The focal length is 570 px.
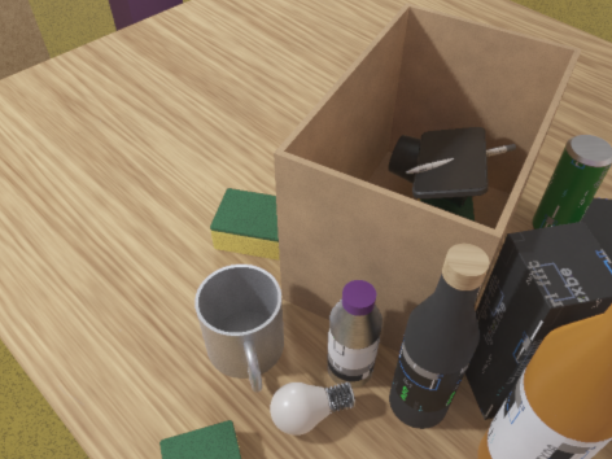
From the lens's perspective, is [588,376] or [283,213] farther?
[283,213]

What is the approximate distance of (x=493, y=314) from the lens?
0.507 m

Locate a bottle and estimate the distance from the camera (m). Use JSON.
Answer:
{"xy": [584, 384], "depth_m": 0.366}

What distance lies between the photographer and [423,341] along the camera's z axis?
1.491 feet

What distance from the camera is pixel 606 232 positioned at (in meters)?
0.716

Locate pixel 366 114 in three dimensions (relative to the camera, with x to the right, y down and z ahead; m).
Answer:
(0.070, -0.133, 0.668)

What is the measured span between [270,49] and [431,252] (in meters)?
0.644

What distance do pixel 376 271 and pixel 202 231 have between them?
0.912 ft

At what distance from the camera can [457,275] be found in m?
0.397

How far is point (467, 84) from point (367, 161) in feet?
0.503

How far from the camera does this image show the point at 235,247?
694 mm

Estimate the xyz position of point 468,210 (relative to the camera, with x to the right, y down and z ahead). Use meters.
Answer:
(0.203, -0.023, 0.709)

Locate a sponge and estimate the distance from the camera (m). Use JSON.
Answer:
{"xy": [247, 224], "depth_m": 0.680}

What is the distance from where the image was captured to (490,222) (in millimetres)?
734

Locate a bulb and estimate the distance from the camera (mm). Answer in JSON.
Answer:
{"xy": [307, 405], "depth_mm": 525}

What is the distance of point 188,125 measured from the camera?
86.9 cm

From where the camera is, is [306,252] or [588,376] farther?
[306,252]

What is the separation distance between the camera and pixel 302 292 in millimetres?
626

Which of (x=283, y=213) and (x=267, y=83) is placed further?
(x=267, y=83)

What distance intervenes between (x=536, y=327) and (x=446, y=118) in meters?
0.374
